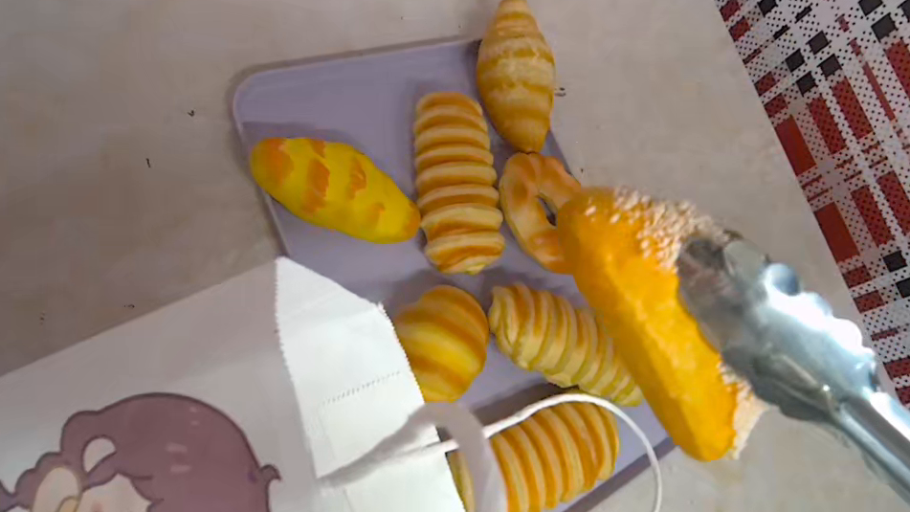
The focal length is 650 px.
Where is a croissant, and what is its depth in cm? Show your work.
Position in the image: (513, 51)
Endpoints: (477, 73), (555, 73)
Size in pixels = 555 - 477 = 78 px
Physical size: about 6.7 cm
Depth = focal length * physical size / size in pixels = 650 * 6.7 / 78 = 55.8 cm
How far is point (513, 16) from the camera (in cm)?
57.0
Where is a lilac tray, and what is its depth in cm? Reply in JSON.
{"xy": [347, 99], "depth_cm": 51.9}
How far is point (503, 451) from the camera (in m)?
0.430
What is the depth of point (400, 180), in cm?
51.4
